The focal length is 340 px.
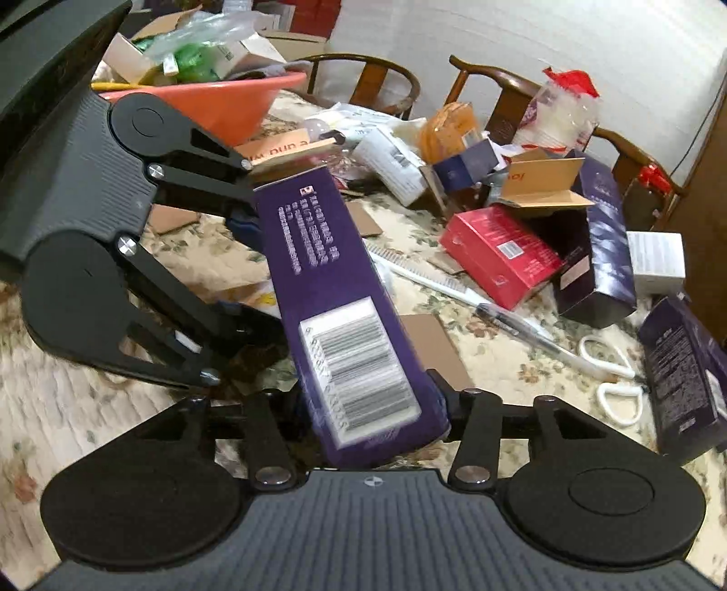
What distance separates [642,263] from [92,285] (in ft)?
1.409

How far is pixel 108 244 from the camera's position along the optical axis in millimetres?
95

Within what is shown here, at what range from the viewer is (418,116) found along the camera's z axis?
4.399 ft

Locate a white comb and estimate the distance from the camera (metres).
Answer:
(422, 277), 0.257 metres

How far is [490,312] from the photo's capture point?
243 millimetres

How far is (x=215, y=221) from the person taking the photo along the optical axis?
0.805ft

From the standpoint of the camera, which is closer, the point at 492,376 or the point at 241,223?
the point at 241,223

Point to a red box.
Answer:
(500, 259)

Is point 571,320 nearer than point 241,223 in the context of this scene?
No

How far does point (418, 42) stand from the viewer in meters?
1.182

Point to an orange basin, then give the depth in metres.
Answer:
(218,105), 0.240 metres

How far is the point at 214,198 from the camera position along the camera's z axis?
0.464 feet

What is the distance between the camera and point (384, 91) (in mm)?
1328

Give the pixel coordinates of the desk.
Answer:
(68, 409)

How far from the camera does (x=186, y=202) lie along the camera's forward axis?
13.5 centimetres

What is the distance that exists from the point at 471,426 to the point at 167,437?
0.079 metres

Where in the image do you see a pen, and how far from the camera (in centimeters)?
[522,323], 24.1 centimeters

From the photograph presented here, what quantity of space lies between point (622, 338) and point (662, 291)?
77 mm

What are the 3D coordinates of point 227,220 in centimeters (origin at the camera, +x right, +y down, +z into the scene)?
(-7.2, -3.7, 15.1)

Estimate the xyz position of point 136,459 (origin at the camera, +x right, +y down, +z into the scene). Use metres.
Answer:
(-0.049, 0.033, 0.051)

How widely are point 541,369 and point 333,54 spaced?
1557mm
